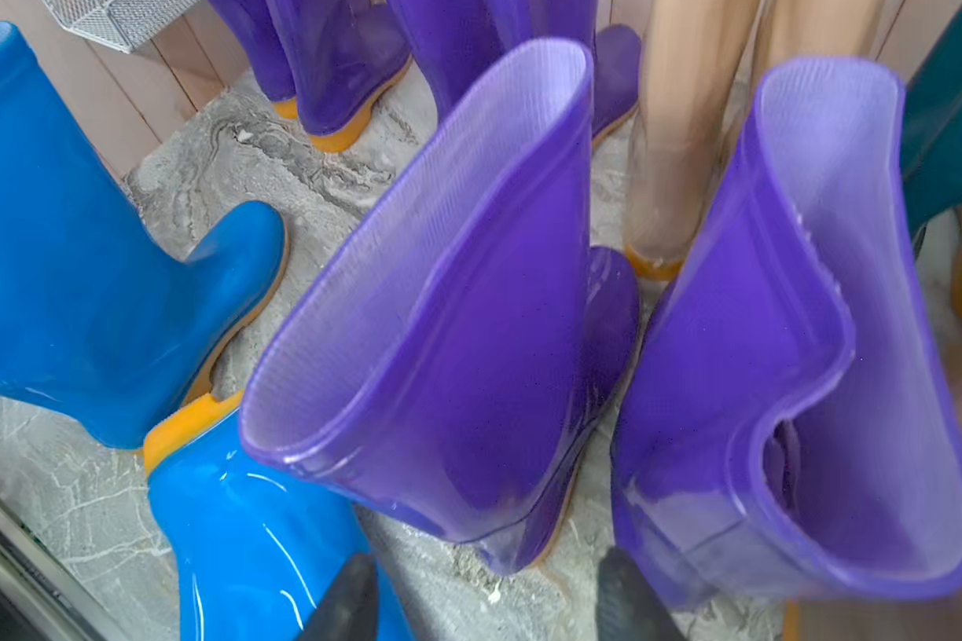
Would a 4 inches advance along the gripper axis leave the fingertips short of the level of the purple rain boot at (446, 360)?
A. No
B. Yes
A.

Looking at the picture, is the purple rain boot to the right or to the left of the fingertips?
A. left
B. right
A.

